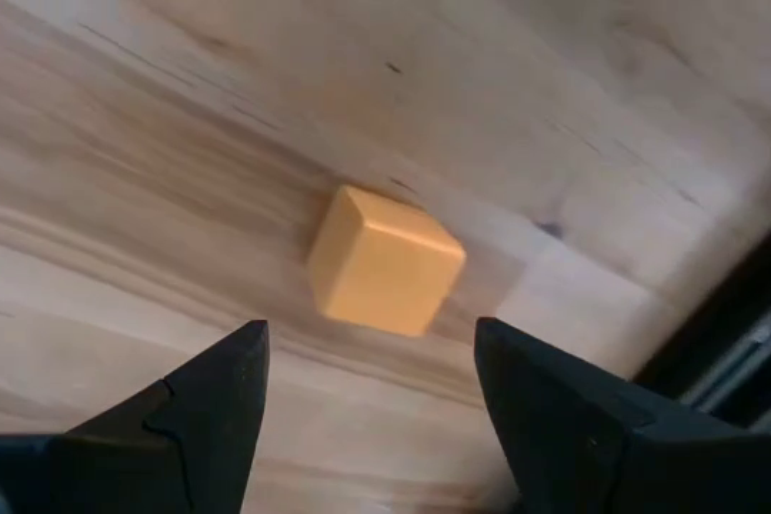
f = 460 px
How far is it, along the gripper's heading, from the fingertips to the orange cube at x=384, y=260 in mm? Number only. 14
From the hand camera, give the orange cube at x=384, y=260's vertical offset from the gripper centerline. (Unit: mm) up by 14
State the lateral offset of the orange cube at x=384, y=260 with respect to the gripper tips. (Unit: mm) right by 3
